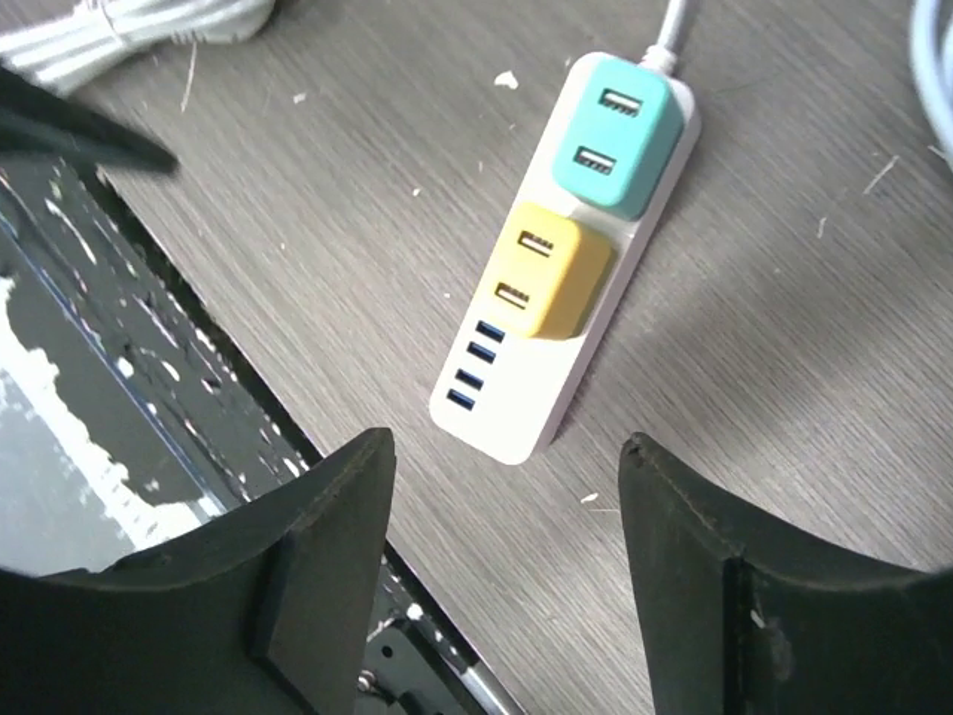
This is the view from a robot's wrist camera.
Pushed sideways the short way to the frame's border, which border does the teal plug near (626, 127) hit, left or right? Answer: right
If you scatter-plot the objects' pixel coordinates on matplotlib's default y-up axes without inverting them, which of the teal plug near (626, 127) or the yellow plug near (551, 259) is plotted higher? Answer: the yellow plug
